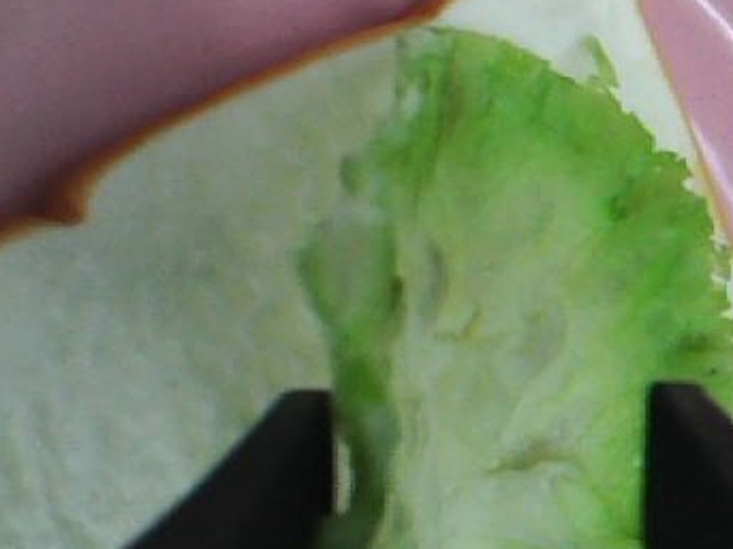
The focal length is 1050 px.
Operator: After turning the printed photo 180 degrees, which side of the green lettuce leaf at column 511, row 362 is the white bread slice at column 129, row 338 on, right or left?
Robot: Right.
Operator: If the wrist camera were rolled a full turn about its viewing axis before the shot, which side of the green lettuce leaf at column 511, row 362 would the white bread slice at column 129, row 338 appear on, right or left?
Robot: Left.
